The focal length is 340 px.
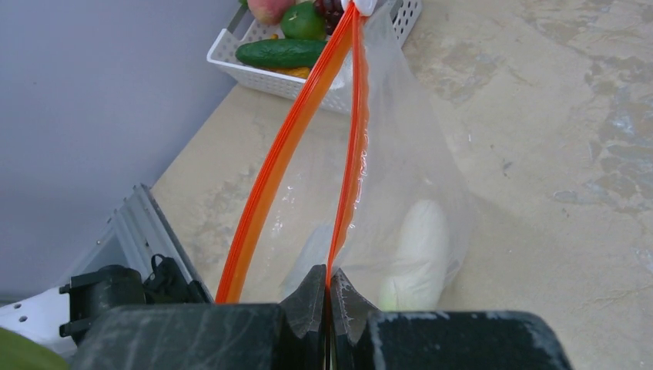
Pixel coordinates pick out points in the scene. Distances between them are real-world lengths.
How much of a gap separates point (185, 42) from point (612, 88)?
23.41 inches

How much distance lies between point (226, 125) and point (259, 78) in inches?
5.03

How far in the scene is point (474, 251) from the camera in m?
0.340

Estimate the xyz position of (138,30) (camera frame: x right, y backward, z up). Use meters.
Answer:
(-0.297, -0.507, 0.243)

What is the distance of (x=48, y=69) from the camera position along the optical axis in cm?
46.6

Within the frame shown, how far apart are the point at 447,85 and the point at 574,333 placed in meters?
0.296

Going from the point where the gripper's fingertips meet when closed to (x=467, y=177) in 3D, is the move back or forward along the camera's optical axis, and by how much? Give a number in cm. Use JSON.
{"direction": "forward", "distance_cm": 22.4}

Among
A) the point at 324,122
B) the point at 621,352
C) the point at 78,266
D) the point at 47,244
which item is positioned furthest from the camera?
the point at 78,266

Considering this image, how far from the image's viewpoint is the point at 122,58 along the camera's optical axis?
515mm

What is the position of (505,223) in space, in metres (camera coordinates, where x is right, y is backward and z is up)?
(0.176, -0.337, -0.035)

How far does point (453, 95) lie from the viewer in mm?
414

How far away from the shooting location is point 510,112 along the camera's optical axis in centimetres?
37.4

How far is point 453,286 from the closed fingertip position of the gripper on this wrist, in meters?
0.238

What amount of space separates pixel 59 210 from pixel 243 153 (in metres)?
0.346

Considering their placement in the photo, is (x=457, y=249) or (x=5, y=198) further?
(x=5, y=198)

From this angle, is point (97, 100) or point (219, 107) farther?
point (219, 107)

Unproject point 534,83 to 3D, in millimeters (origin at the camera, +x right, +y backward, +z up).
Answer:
(228, -373, 119)

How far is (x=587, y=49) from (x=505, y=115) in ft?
0.357

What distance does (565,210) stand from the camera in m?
0.317

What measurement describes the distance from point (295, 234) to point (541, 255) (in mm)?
279

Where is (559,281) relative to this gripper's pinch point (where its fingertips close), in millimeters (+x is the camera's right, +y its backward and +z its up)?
(208, -153, -48)

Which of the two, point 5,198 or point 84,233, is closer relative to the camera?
point 5,198

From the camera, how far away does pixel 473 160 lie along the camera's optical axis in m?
0.374

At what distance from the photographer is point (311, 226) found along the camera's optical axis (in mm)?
438

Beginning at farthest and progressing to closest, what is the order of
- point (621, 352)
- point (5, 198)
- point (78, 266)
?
point (78, 266)
point (5, 198)
point (621, 352)

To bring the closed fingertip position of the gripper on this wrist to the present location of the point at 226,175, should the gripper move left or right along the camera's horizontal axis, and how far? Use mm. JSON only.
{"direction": "left", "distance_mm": 171}

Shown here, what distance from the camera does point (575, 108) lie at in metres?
0.345
